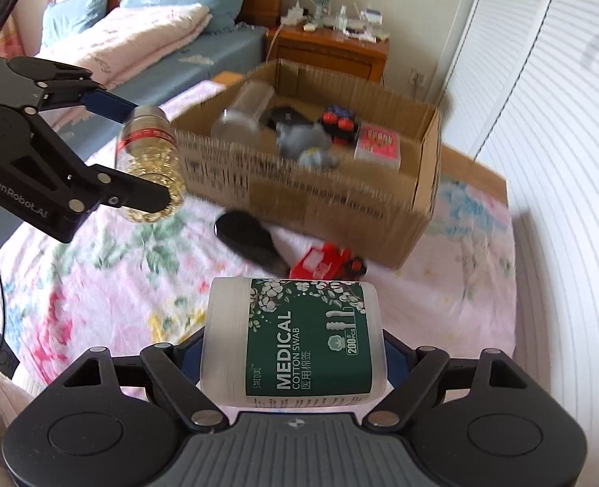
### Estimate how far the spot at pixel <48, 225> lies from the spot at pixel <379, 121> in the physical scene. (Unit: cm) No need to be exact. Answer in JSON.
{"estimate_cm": 42}

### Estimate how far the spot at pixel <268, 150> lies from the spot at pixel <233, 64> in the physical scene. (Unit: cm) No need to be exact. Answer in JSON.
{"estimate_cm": 76}

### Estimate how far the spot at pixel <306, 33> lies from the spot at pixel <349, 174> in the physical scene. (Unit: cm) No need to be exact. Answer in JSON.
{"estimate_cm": 99}

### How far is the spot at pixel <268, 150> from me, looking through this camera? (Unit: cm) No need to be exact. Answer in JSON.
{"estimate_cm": 33}

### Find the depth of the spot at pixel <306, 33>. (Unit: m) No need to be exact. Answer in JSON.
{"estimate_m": 0.96}

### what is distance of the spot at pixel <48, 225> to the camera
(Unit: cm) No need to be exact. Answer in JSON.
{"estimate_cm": 9}

